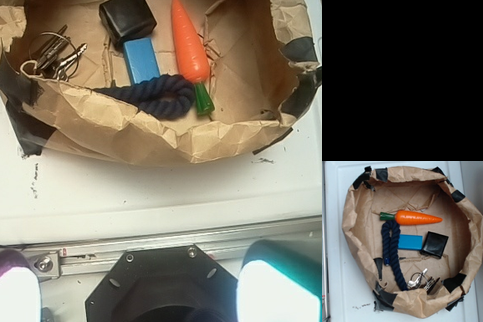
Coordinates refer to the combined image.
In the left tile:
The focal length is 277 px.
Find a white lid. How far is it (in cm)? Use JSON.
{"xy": [151, 190], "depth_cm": 28.0}
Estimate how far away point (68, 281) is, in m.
0.276
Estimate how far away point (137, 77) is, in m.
0.273
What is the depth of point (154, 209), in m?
0.278
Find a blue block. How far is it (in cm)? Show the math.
Pixel: (143, 59)
Edge pixels: (127, 64), (156, 56)
Span in pixels = sqrt((156 - 127)^2 + (64 - 56)^2) = 30 px
Real span: about 3.1 cm
Depth = focal length * real span / span in pixels = 277 * 3.1 / 30 = 28.6 cm
